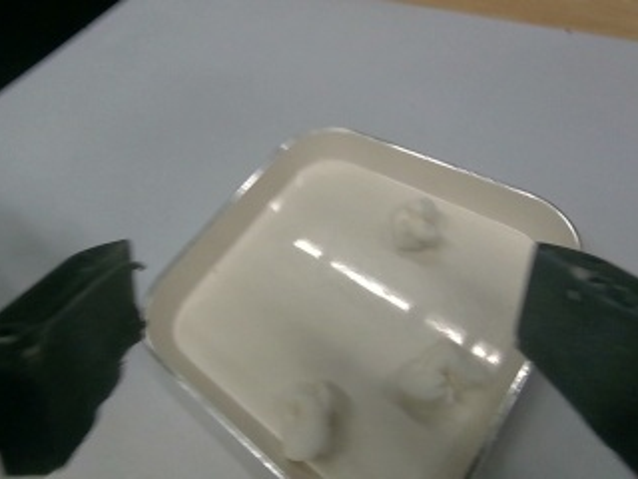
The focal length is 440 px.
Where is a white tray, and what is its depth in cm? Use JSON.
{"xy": [290, 302], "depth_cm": 20.3}
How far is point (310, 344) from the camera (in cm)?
18.9
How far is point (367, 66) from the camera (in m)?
0.288
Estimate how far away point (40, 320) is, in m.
0.064
